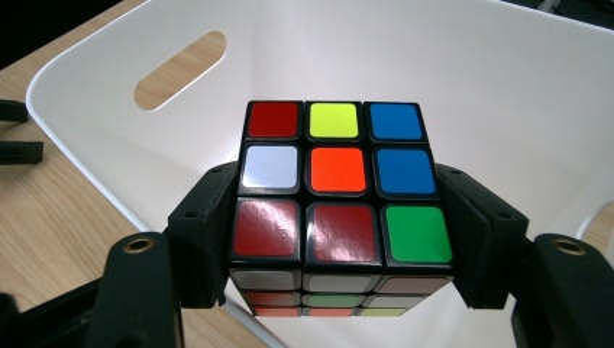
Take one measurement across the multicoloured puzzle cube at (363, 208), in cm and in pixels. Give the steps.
Actual size ≈ 5.5 cm
Endpoints: (236, 208), (443, 208)
Size in pixels = 443 − 236 = 207 px
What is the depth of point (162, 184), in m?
0.240
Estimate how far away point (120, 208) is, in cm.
10.5
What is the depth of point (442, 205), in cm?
8.4
